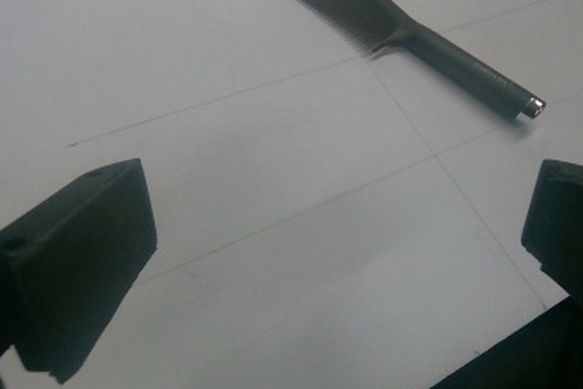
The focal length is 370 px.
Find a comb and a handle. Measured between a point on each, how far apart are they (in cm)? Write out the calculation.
Comb: at (374, 21), depth ≈ 27.6 cm
Handle: at (503, 95), depth ≈ 24.1 cm
Offset in the image plane ≈ 10.2 cm
Depth offset = 27.6 − 24.1 = 3.5 cm
Total distance = √(offset in the image plane² + depth offset²) = √(10.2² + 3.5²) = 10.8 cm
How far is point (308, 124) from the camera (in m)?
0.23
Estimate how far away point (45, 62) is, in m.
0.23
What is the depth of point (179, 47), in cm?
24.9
